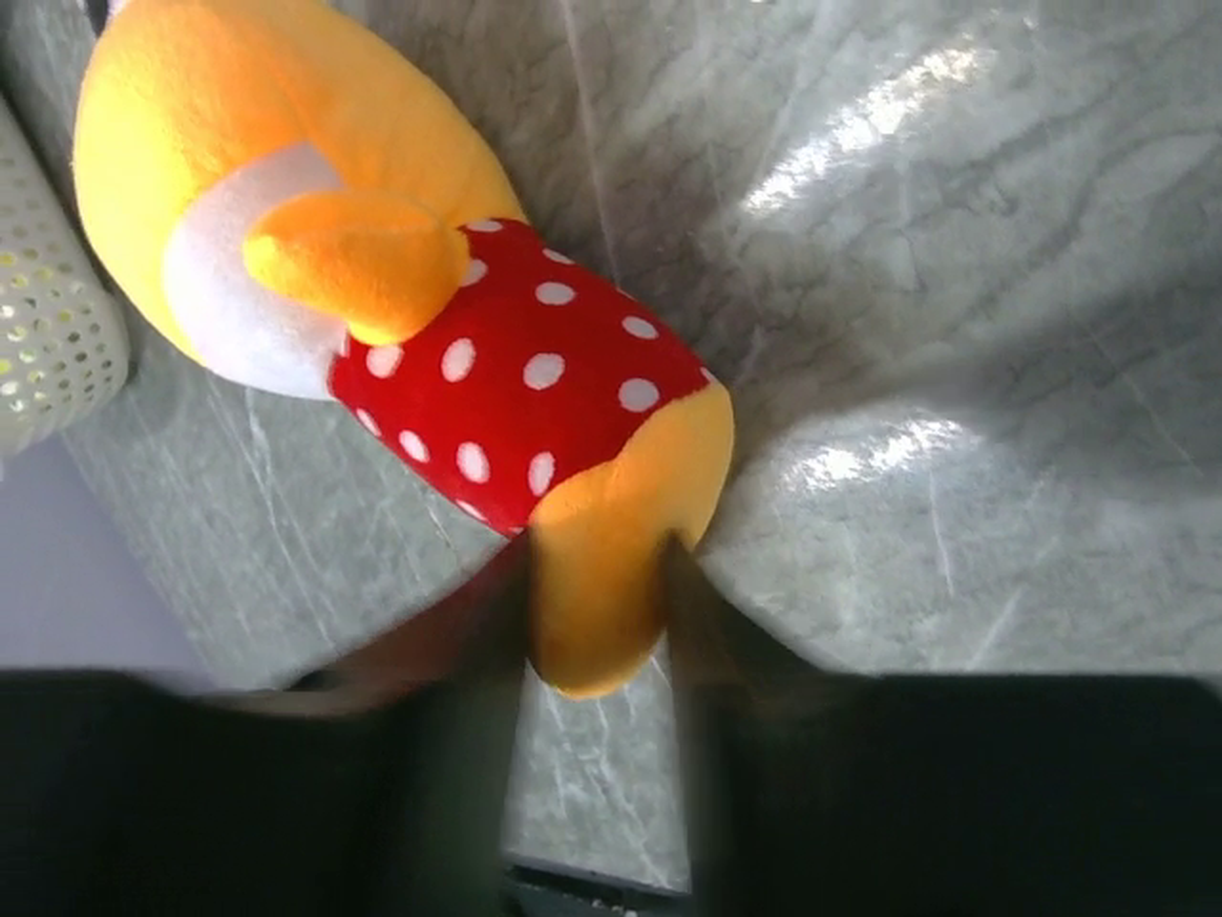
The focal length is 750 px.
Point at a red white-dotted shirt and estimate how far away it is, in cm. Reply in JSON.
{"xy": [537, 373], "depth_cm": 13.9}
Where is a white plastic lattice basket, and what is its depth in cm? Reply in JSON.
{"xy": [62, 325], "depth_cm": 39.0}
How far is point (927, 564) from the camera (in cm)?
17.3
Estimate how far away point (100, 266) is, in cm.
41.2
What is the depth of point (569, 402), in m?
0.136
